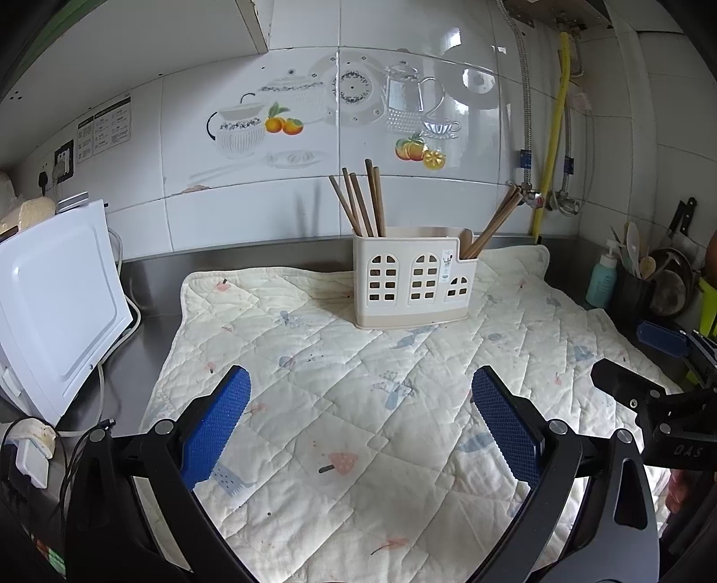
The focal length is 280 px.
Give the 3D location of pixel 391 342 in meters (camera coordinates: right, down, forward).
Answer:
(0.044, 0.075, 0.386)

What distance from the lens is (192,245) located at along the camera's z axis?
445 mm

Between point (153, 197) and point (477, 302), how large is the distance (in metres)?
0.648

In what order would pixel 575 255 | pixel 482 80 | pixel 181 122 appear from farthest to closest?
pixel 575 255 → pixel 482 80 → pixel 181 122

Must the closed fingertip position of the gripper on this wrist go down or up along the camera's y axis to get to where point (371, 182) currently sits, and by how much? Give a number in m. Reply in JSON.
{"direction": "up", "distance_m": 0.164}

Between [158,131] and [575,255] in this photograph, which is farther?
[575,255]

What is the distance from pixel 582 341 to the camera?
34.9 centimetres

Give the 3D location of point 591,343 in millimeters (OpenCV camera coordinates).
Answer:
(391, 90, 341)

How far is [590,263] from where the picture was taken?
0.546 m

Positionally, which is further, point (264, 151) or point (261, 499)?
point (264, 151)

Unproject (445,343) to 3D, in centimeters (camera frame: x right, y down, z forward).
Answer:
(12.1, 7.6, 38.0)

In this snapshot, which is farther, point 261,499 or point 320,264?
point 320,264

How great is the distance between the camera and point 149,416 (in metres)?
0.227

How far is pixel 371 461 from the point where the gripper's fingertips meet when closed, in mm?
148

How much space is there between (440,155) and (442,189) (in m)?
0.066

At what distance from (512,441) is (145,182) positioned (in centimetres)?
59.8

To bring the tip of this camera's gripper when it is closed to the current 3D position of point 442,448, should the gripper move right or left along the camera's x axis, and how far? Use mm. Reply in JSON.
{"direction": "right", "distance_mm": 78}

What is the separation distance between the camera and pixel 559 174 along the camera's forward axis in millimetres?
482

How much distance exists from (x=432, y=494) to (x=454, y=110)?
578 mm

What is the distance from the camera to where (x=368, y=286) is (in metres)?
0.394

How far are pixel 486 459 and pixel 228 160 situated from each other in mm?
549

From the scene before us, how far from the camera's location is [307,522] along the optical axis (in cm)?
15.7

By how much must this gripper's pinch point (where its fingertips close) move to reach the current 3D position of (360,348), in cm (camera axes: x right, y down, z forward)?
(0.0, 4.5, 24.6)

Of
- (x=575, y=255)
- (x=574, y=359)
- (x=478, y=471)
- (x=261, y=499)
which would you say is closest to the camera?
(x=261, y=499)

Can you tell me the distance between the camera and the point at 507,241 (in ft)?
1.740

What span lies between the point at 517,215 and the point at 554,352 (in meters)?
0.335

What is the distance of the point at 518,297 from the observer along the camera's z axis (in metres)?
0.507
